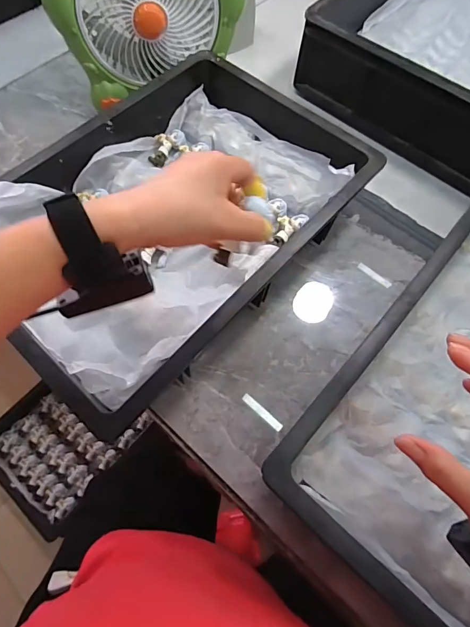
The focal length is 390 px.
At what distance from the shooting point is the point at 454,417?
0.416 m

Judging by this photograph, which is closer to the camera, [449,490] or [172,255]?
[449,490]

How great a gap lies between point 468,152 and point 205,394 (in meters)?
0.463

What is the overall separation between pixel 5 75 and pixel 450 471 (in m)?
0.849

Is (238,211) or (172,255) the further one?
(172,255)

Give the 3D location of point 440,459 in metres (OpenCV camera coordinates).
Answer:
(0.126, 0.089, 0.251)

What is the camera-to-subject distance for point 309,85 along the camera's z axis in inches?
24.49

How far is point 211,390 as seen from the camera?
43.5cm

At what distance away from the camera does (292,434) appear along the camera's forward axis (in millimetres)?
348

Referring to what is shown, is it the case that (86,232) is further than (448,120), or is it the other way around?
(448,120)

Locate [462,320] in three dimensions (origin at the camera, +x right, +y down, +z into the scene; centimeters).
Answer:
(25.6, 0.7, 45.4)

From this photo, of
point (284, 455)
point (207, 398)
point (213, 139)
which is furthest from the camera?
point (213, 139)

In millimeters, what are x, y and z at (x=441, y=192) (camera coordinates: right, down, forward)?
(305, -179, 585)

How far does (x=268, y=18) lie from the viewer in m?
0.703

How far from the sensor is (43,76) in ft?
2.041

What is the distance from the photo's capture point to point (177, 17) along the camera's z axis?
0.495 metres

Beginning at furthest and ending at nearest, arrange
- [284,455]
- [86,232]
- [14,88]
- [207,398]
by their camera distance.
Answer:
[14,88] → [207,398] → [284,455] → [86,232]

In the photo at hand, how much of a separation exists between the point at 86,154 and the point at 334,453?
44.0 cm

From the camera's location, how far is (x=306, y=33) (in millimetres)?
553

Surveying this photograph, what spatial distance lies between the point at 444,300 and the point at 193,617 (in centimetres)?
39.6

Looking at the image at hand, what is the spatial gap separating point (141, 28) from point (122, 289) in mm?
402

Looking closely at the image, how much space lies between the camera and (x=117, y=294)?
291 millimetres

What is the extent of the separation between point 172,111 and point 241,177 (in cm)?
31.7
